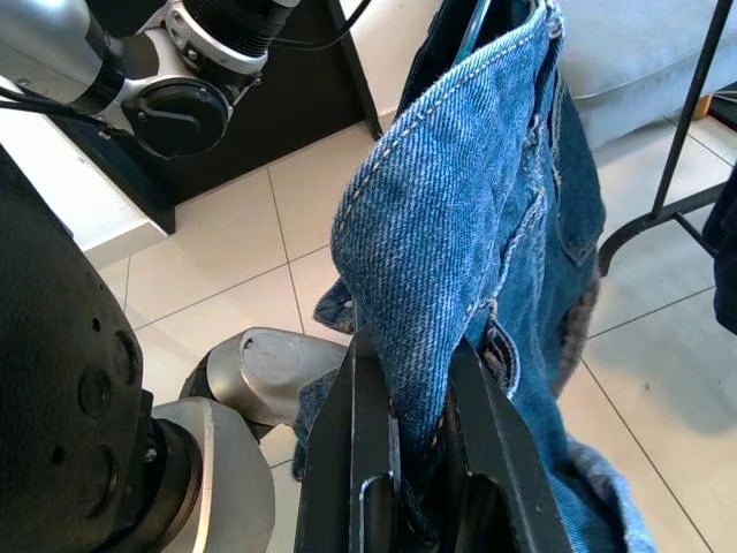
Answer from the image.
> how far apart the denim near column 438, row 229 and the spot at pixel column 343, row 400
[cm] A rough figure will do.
3 cm
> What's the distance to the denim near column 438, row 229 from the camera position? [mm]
69 mm
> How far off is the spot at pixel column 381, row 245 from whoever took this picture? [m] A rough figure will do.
0.07 m
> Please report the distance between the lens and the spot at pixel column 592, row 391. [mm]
865 mm
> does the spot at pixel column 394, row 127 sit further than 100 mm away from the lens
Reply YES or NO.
NO
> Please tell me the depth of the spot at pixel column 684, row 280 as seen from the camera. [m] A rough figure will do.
0.92 m
